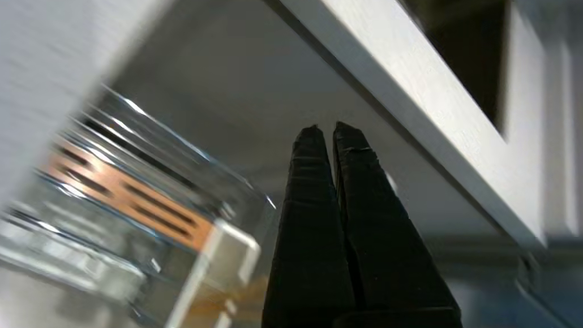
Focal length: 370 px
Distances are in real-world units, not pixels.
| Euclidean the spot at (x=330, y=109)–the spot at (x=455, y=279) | 472 millimeters |
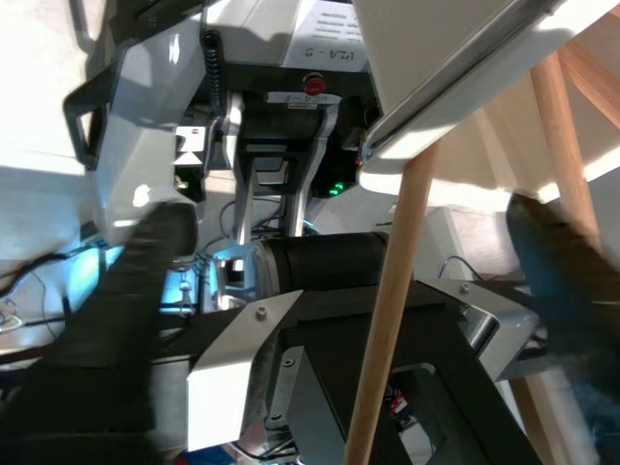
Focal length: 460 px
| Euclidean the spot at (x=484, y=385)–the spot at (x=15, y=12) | 805 millimeters |
